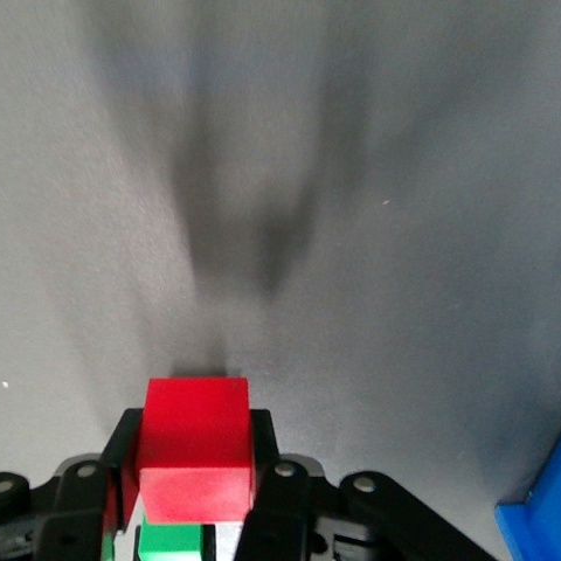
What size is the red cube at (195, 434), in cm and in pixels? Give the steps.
Physical span: about 4.5 cm
Endpoints: (195, 378), (195, 523)
Span in the image = 523 - 378 = 145 px
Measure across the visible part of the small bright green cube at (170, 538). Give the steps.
Physical span: about 2.7 cm
Endpoints: (139, 538), (202, 538)
Span in the image = 202 - 139 = 63 px
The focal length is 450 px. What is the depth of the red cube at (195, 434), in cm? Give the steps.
Depth = focal length * physical span / span in the image = 450 * 4.5 / 145 = 14.0 cm
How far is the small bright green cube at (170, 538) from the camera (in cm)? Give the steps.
Depth = focal length * physical span / span in the image = 450 * 2.7 / 63 = 19.3 cm
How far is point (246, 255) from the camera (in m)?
0.186
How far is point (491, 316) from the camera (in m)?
0.203
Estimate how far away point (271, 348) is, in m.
0.217
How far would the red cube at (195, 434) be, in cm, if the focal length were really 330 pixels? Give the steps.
Depth = focal length * physical span / span in the image = 330 * 4.5 / 145 = 10.2 cm
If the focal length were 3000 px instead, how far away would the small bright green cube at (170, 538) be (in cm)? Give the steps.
Depth = focal length * physical span / span in the image = 3000 * 2.7 / 63 = 128.6 cm
